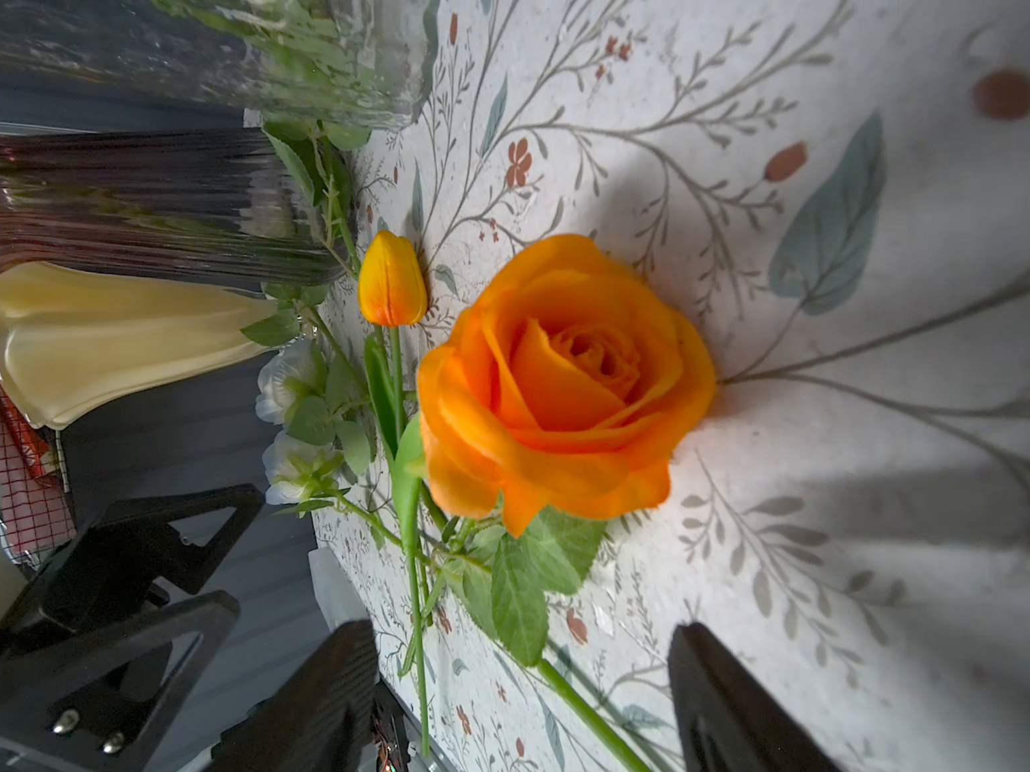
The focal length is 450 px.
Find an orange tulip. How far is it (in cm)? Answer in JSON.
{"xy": [392, 297], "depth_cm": 22.2}
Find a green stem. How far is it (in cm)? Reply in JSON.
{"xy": [605, 732], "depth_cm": 16.5}
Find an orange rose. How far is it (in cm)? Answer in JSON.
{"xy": [565, 388], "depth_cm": 9.7}
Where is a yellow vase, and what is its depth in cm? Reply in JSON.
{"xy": [95, 336], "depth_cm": 36.9}
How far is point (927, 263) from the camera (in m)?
0.077
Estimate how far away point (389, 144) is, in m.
0.253
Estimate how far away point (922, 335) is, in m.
0.079
